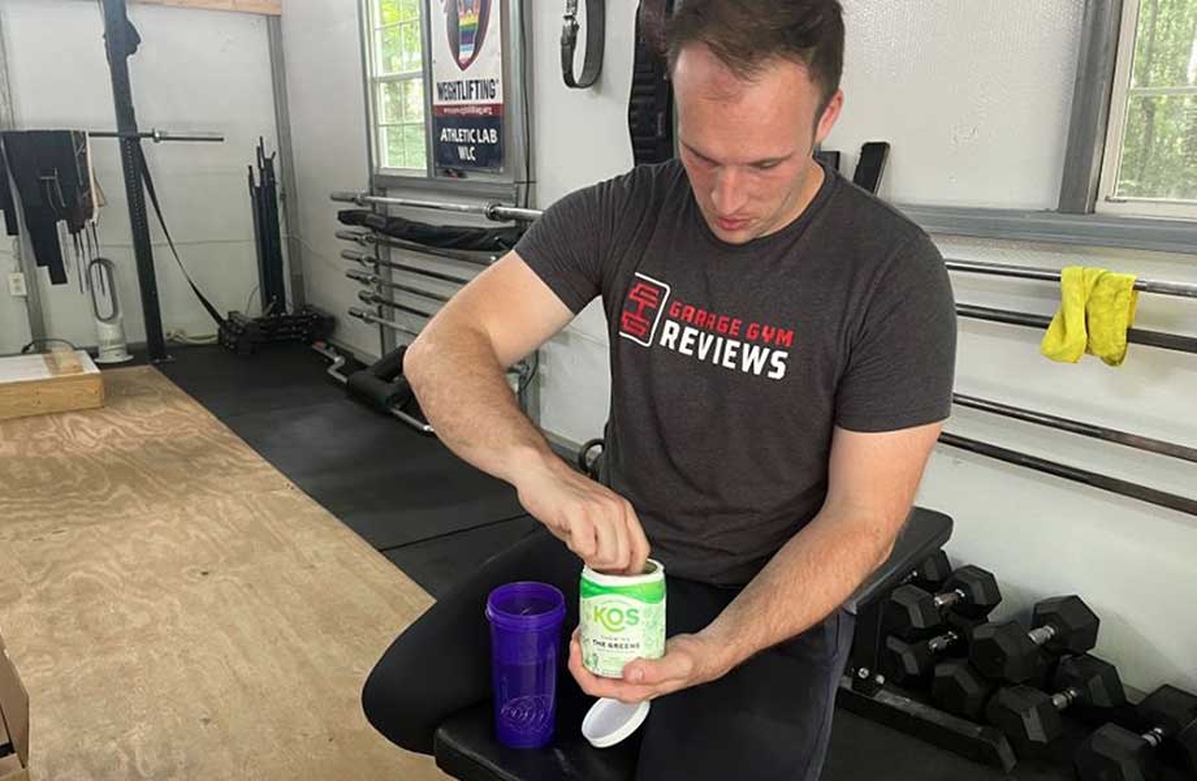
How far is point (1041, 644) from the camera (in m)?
1.912
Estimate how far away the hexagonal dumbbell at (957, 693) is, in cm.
192.3
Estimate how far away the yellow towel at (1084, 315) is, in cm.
176.9
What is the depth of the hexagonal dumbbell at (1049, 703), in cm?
186.8
